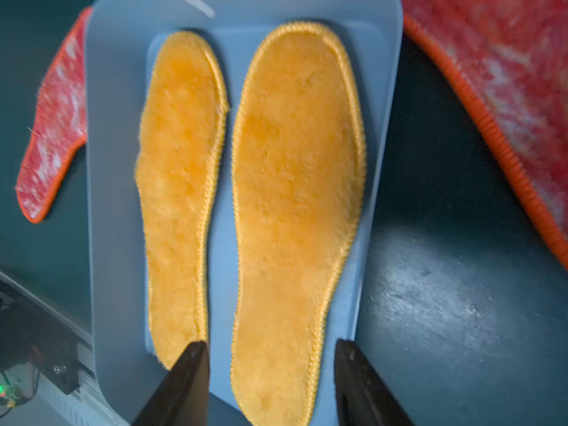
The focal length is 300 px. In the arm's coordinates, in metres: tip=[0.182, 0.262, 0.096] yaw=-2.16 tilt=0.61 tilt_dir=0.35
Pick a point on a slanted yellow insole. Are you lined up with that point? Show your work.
Slanted yellow insole: pixel (297, 145)
Spot straight below the gripper: (333, 279)
Gap right in the picture ≈ -0.020 m
Gap up in the picture ≈ 0.066 m
Picture right, in the arm's axes = (cos(yaw), sin(yaw)) = (cos(-2.16), sin(-2.16)) = (-0.556, -0.831)
Picture up, in the arm's axes = (-sin(yaw), cos(yaw)) = (0.831, -0.556)
Move = gap right · picture right + gap up · picture up = -0.020 · (-0.556, -0.831) + 0.066 · (0.831, -0.556) = (0.066, -0.020) m
Goal = tip + move = (0.182, 0.262) + (0.066, -0.020) = (0.248, 0.242) m
Length of the move = √(0.066² + (-0.020)²) = 0.069 m
Lined up (within 0.02 m)? 0.069 ≥ 0.02, so no
